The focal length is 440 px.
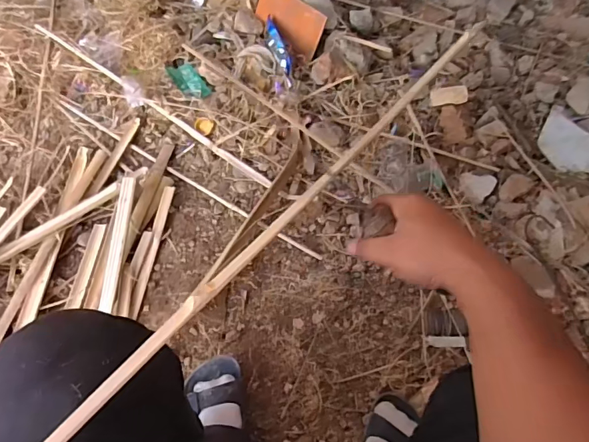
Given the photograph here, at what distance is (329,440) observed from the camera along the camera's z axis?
0.73 metres

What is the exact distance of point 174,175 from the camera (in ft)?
3.16

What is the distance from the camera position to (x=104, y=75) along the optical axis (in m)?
1.03

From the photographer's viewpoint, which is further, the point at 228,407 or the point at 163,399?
the point at 228,407

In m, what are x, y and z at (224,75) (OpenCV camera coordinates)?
(-0.160, -0.331, 1.007)

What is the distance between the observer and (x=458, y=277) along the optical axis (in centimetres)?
35.6

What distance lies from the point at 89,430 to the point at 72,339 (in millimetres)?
78

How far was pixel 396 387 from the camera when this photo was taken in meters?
0.76

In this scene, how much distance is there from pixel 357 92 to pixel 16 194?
0.77 metres

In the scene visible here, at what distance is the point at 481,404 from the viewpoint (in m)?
0.34

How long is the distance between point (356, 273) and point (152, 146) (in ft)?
1.73

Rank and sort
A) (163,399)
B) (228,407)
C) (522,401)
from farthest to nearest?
1. (228,407)
2. (163,399)
3. (522,401)

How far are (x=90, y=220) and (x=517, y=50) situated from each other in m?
1.10

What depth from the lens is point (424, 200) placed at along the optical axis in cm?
41.3

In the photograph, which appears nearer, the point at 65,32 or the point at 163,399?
the point at 163,399

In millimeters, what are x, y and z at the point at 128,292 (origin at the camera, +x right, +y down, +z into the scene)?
(-308, 133, 821)

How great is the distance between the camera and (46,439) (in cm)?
34.6

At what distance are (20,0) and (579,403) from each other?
1379 millimetres

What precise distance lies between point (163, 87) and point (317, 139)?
0.37 meters

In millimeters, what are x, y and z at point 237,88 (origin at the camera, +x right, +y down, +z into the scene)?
(-129, -300, 1003)

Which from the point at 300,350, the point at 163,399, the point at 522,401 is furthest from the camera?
the point at 300,350

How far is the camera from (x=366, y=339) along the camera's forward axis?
81.5cm
